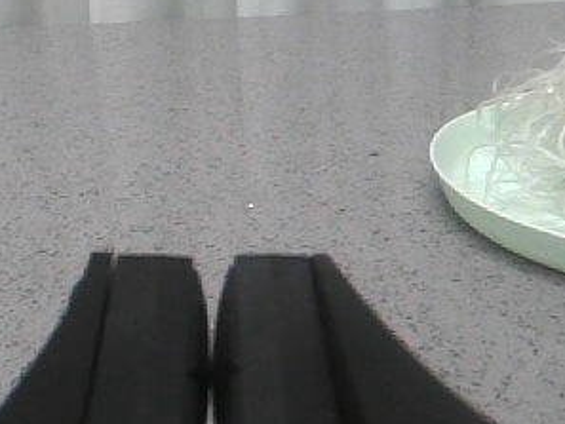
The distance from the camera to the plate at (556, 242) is 0.351 m.
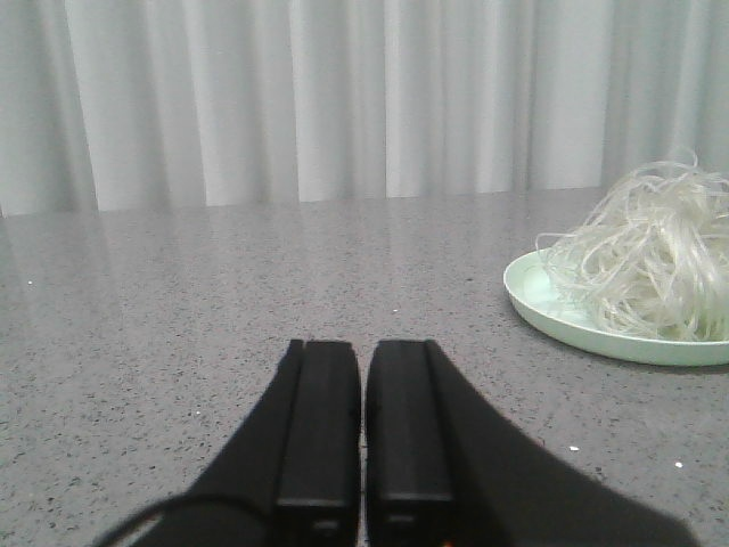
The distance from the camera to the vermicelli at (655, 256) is 0.345 m.
